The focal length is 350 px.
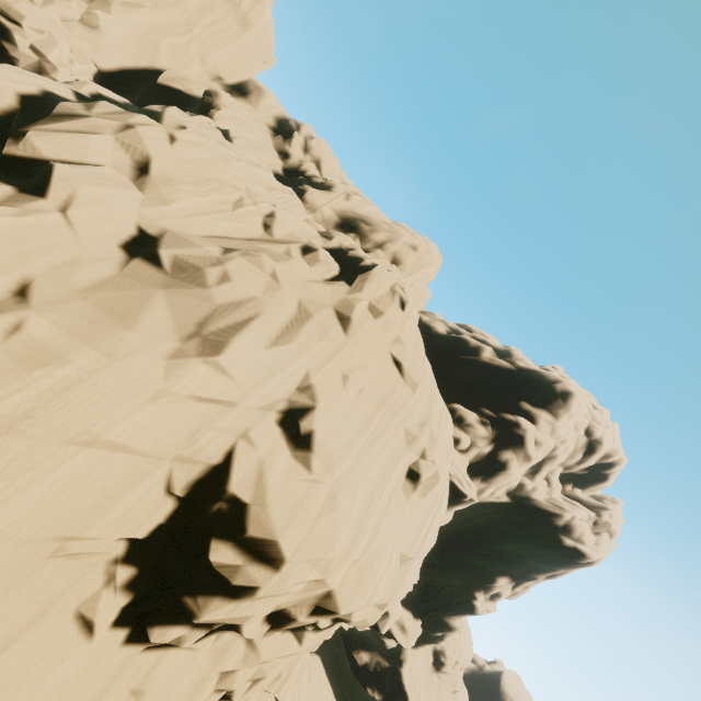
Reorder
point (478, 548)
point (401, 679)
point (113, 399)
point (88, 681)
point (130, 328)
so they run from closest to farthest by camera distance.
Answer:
point (113, 399), point (130, 328), point (88, 681), point (478, 548), point (401, 679)

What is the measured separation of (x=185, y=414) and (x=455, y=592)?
133 ft

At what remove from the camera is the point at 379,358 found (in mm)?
11773

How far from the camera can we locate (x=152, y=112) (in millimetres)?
13016

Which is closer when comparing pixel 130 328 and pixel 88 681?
pixel 130 328

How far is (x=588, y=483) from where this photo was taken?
36.4 meters

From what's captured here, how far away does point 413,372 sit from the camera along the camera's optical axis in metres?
13.0

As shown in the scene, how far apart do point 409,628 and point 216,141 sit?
42308mm

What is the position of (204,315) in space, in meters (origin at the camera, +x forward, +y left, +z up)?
(8.27, 3.45, 0.81)

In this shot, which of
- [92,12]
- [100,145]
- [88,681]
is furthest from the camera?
[92,12]

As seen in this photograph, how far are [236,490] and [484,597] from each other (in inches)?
1557

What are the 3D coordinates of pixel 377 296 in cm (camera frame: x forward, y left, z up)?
(1373, -105, 212)

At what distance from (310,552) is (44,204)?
10.7m

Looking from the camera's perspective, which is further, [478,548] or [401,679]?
[401,679]

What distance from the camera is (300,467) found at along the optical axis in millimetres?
9852

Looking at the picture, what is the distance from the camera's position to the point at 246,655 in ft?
33.2

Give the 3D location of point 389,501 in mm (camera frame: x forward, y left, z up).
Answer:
(12141, -1347, -5217)

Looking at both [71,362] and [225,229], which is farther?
[225,229]

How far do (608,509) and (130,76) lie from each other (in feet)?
178

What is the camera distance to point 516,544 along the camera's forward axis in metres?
33.2

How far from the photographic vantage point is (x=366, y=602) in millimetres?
10648

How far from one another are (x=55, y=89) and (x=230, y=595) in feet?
53.0

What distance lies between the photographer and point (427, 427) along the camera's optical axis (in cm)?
1344
